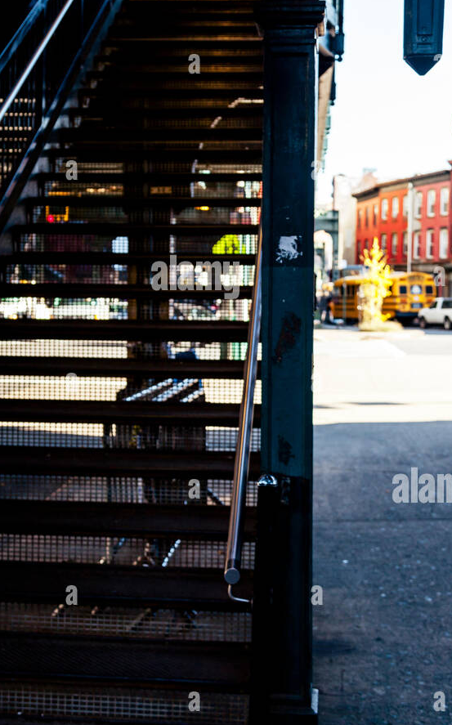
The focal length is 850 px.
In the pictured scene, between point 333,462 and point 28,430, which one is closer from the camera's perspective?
point 28,430

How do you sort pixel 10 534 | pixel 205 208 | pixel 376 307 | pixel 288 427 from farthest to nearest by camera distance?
pixel 376 307, pixel 205 208, pixel 10 534, pixel 288 427

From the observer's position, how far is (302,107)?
3.67 m

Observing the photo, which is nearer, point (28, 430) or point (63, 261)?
point (28, 430)

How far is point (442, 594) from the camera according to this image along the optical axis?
20.0 feet

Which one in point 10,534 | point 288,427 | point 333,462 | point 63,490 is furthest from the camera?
point 333,462

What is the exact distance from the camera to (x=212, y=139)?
695cm

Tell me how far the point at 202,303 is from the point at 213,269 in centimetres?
31

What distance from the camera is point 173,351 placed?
25.8 feet

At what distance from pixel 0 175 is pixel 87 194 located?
85 centimetres

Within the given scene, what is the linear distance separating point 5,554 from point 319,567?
2761 millimetres

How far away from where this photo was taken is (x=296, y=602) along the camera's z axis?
3.71m

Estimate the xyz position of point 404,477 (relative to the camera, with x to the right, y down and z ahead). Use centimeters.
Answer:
(189, 122, 922)

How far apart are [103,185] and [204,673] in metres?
4.19

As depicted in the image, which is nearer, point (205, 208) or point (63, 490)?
point (63, 490)

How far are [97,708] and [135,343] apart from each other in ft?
8.77

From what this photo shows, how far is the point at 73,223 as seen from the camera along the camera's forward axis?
6479 millimetres

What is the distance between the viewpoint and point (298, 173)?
3.66 metres

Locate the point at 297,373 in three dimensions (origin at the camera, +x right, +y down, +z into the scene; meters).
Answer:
(0.31, 0.05, 3.70)

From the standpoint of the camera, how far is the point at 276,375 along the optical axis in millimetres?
3706

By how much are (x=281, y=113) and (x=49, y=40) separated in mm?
4198

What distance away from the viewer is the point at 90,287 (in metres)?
6.08

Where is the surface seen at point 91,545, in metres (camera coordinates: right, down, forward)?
(-0.77, 1.04, 4.89)
